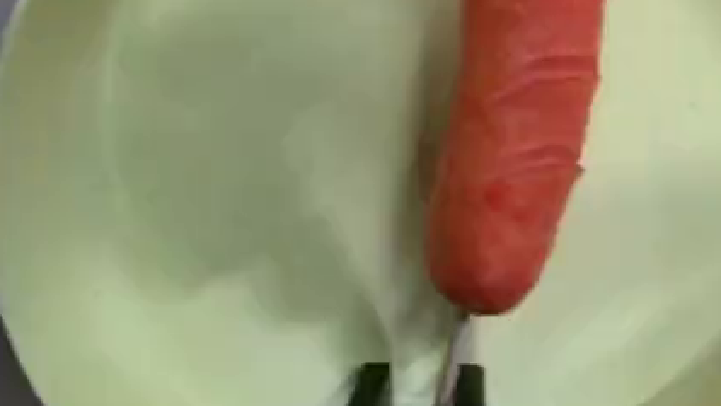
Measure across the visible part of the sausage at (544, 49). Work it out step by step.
Actual size ≈ 2.4 cm
Edges: (463, 42), (597, 55)
Size in pixels = √((597 - 463)² + (55 - 42)²) = 135 px
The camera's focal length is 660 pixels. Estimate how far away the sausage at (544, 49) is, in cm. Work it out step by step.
Distance = focal length · actual size / size in pixels = 660 · 2.4 / 135 = 11.7 cm
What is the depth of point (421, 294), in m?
0.156
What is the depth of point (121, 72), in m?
0.128
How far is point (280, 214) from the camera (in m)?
0.145
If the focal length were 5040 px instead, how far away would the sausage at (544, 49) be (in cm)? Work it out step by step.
Distance = focal length · actual size / size in pixels = 5040 · 2.4 / 135 = 89.6 cm
